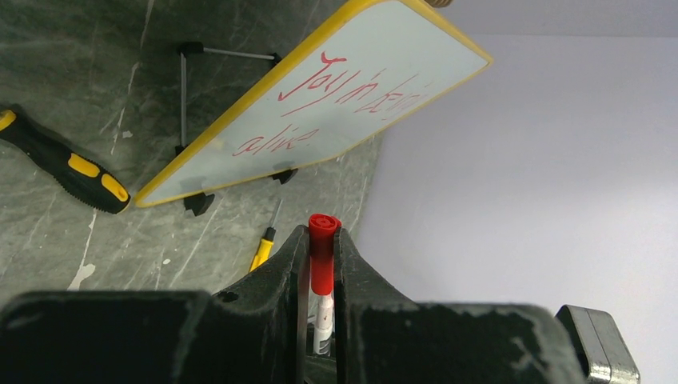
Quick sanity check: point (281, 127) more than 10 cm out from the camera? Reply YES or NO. YES
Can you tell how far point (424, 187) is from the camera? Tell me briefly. The depth is 82.9 cm.
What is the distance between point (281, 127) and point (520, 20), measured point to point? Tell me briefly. Around 69.7 cm, point to point.
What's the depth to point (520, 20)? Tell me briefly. Around 72.5 cm.
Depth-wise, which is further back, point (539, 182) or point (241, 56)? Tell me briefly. It's point (539, 182).
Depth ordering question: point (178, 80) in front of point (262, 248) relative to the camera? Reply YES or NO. YES
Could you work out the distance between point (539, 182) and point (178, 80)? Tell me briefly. My estimate is 70.5 cm.
